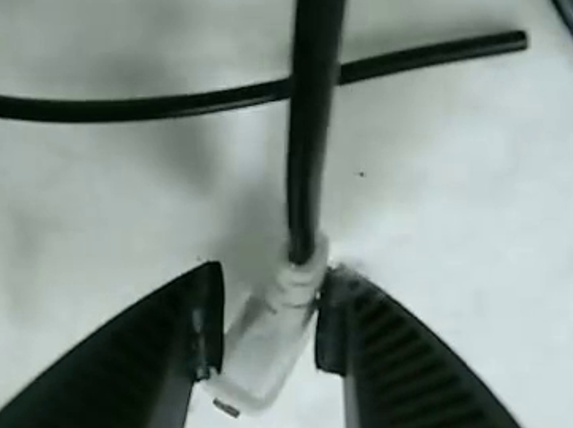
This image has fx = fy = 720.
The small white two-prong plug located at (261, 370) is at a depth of 13.0 centimeters.
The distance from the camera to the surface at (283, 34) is 11.2 centimeters.
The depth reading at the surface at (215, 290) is 12.7 centimeters.
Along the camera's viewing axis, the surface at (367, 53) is 11.3 centimeters out.
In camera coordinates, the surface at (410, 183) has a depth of 12.6 centimeters.
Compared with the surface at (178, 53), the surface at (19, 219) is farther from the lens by 2.3 centimeters.
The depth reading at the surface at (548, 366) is 14.7 centimeters.
